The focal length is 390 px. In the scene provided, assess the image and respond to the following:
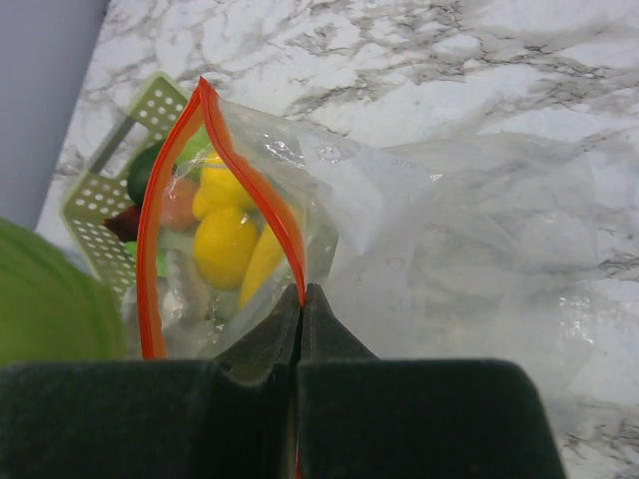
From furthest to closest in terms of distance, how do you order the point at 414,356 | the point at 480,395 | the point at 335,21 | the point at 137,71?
the point at 137,71 > the point at 335,21 > the point at 414,356 > the point at 480,395

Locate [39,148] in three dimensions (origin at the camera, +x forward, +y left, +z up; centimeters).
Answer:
(66.1, 48.3, 16.0)

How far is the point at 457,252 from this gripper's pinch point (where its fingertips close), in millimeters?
225

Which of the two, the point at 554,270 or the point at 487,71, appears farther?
the point at 487,71

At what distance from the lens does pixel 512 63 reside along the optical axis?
1.153ft

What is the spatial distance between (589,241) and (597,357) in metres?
0.086

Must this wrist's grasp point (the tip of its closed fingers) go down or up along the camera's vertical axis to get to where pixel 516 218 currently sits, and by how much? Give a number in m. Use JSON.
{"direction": "up", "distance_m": 0.039}

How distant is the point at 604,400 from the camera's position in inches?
10.76

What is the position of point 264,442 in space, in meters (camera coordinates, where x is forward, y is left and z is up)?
(0.058, 0.009, -0.030)

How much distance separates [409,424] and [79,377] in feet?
0.092

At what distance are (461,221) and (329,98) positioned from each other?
200 millimetres

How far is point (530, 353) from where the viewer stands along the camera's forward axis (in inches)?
11.75

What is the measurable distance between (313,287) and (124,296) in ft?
1.082

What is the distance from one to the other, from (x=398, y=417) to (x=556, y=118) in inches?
14.61

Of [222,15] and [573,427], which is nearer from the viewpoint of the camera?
[573,427]

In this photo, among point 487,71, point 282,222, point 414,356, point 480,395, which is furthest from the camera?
point 487,71

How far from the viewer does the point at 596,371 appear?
0.914ft

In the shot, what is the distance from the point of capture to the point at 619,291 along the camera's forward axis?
0.283 m

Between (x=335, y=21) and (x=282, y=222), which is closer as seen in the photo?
(x=282, y=222)

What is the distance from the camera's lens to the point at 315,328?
0.099m

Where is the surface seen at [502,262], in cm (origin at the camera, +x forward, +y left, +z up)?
(32.1, -14.8, -1.7)

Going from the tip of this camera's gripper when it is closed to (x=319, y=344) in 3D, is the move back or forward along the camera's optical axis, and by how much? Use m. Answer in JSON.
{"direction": "back", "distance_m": 0.061}

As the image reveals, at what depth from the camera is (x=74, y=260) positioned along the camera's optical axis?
536 millimetres

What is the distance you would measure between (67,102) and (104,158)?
0.344m

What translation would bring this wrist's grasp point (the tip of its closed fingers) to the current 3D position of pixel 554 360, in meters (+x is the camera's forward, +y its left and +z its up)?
(0.142, -0.180, -0.070)

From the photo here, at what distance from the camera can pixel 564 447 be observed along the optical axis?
277 millimetres

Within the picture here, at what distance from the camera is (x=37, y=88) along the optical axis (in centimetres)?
64.8
